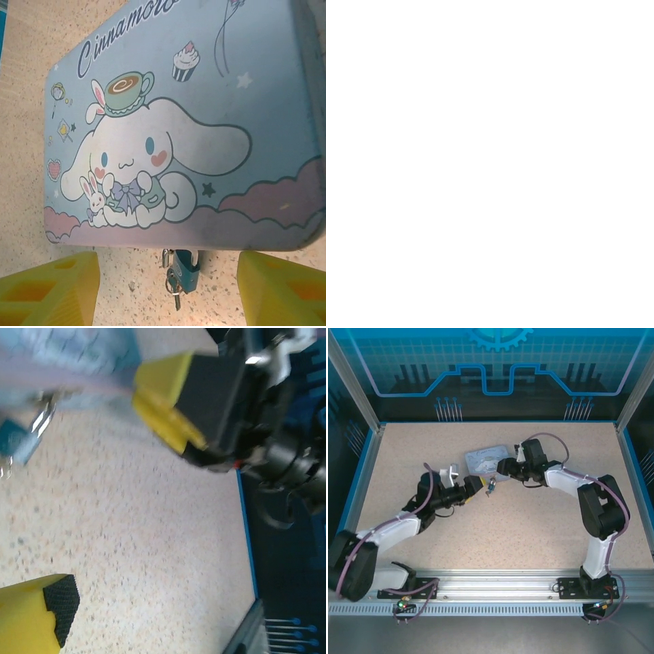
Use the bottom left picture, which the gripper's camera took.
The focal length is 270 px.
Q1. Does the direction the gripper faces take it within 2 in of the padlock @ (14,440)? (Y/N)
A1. N

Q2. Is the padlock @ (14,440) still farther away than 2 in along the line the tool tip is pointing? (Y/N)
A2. Y

